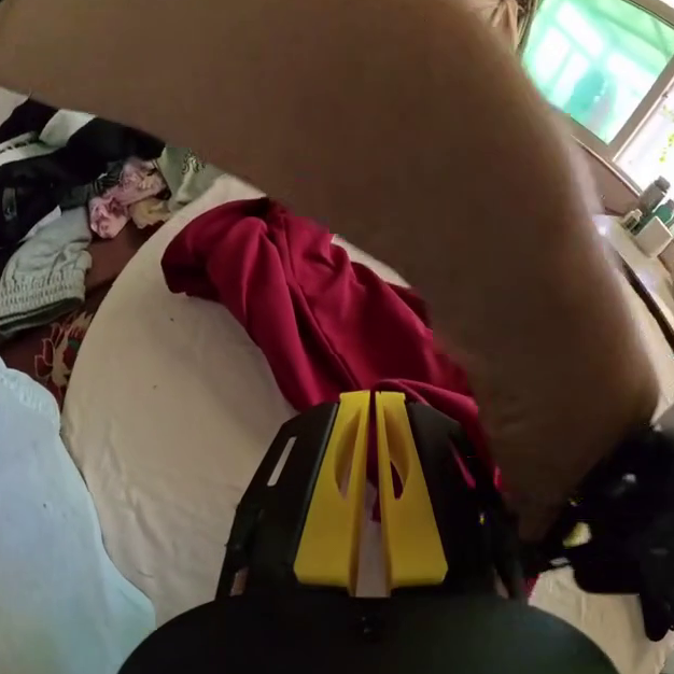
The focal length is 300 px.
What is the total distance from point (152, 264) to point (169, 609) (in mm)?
396

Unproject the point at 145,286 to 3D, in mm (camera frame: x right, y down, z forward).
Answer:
(-242, -72, 347)

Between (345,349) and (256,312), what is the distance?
0.093 metres

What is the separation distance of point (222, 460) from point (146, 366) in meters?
0.133

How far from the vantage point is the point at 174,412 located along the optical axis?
10.33 inches

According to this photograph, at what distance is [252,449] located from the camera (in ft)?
0.831

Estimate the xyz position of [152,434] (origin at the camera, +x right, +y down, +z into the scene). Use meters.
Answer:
(-0.178, 0.084, 0.248)

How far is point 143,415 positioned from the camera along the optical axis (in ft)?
0.842

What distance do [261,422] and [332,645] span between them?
247 mm

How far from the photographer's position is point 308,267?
34.1 centimetres

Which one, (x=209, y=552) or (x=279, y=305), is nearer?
(x=209, y=552)

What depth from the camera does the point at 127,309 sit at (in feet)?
1.069

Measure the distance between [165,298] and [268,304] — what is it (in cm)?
15.1

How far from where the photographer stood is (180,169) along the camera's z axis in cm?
50.0

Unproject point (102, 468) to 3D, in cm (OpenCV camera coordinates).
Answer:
(-22.8, 11.1, 22.1)

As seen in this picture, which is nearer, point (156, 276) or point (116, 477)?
point (116, 477)

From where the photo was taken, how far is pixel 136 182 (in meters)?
0.519

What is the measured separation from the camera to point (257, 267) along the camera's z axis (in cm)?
30.1

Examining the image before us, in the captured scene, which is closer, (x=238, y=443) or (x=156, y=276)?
(x=238, y=443)

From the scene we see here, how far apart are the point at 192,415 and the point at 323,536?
24.6 centimetres

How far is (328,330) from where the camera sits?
30.9cm
